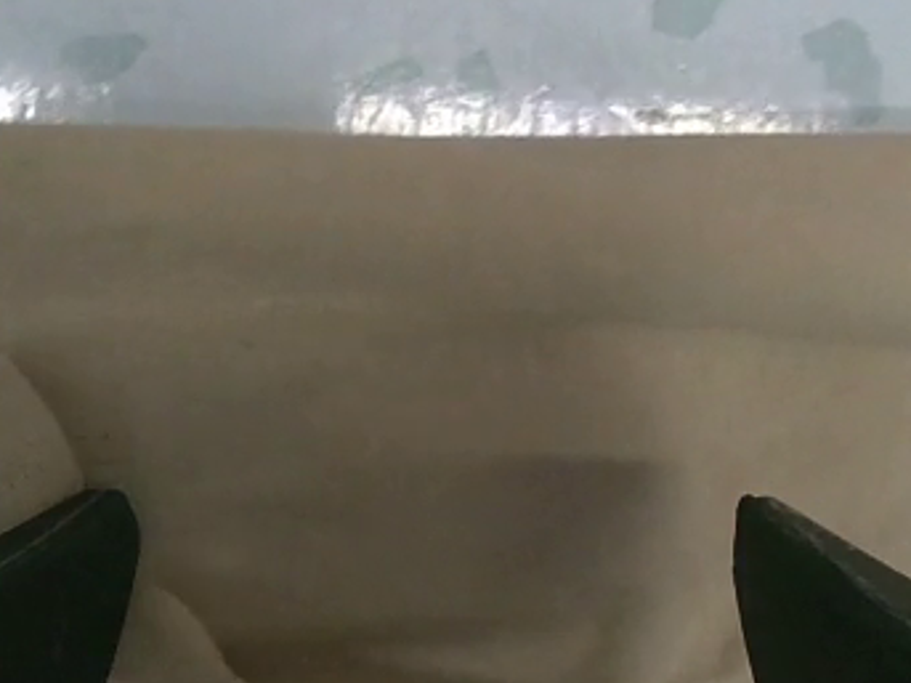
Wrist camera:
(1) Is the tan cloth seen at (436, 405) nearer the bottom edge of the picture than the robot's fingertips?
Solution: No.
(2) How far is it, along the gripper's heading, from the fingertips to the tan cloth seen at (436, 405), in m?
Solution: 0.020 m more.
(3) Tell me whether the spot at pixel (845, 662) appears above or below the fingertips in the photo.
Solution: In the photo, the spot at pixel (845, 662) is below the fingertips.
